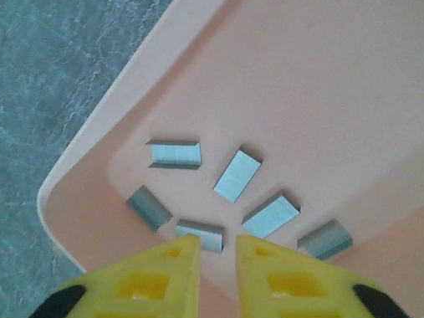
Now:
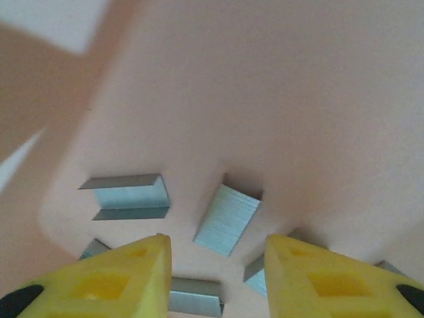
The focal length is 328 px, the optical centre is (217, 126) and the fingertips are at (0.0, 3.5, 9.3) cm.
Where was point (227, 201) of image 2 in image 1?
[240, 162]
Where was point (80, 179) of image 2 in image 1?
[144, 140]
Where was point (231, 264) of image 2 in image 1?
[234, 211]
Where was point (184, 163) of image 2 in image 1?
[216, 135]
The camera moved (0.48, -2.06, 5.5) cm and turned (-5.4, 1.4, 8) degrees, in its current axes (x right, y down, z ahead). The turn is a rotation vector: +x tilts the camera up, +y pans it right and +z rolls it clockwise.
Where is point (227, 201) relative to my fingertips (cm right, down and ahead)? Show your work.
Same point in image 1: (240, 162)
Lens distortion: small
Without the rotation = (240, 162) rotated by (5.4, -1.4, -8) degrees = (234, 128)
Disparity in y = 128 - 201 = -73 px
Pixels from centre = 128 - 126 = 2 px
Depth = (focal length × move down - pixels from centre × move ahead) / disparity = (328 × (-2.06) - 2 × 5.5) / (-73) = (-675.68 - 11) / (-73) = -686.68 / (-73) = 9.4 cm
Right of the camera = (x - centre x) × depth / focal length = (227 - 217) × 9.4 / 328 = 0.3 cm
Down from the camera = (y - centre y) × depth / focal length = (201 - 126) × 9.4 / 328 = 2.1 cm
From the fingertips = (right, down, depth) - fingertips = (0.3, 2.1, 9.4) - (0.0, 3.5, 9.3) = (0.3, -1.4, 0.1) cm
Between the fingers? maybe
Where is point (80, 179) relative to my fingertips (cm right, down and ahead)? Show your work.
Same point in image 1: (144, 140)
Lens distortion: small
Without the rotation = (144, 140) rotated by (5.4, -1.4, -8) degrees = (136, 120)
Disparity in y = 120 - 179 = -59 px
Pixels from centre = 120 - 126 = -6 px
Depth = (focal length × move down - pixels from centre × move ahead) / disparity = (328 × (-2.06) - (-6) × 5.5) / (-59) = (-675.68 - (-33)) / (-59) = -642.68 / (-59) = 10.9 cm
Right of the camera = (x - centre x) × depth / focal length = (80 - 217) × 10.9 / 328 = -4.6 cm
Down from the camera = (y - centre y) × depth / focal length = (179 - 126) × 10.9 / 328 = 1.8 cm
From the fingertips = (right, down, depth) - fingertips = (-4.6, 1.8, 10.9) - (0.0, 3.5, 9.3) = (-4.6, -1.7, 1.6) cm
Between the fingers? no
